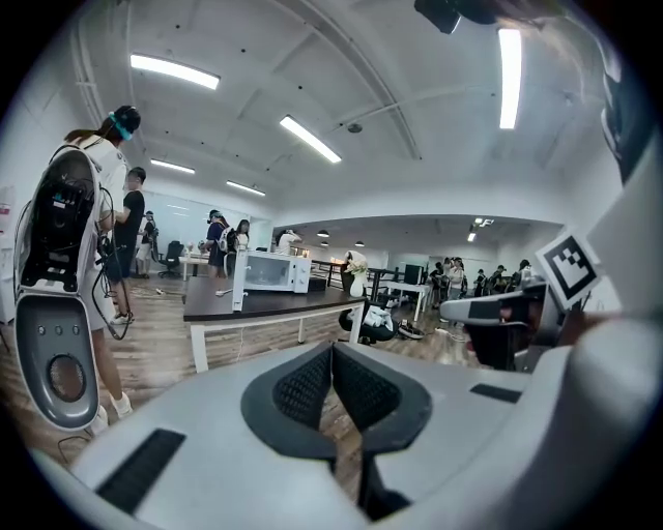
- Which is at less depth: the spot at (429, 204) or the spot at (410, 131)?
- the spot at (410, 131)
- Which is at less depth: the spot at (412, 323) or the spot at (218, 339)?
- the spot at (218, 339)
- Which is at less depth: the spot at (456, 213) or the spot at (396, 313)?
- the spot at (456, 213)
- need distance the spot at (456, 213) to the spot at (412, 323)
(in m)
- ~2.35 m
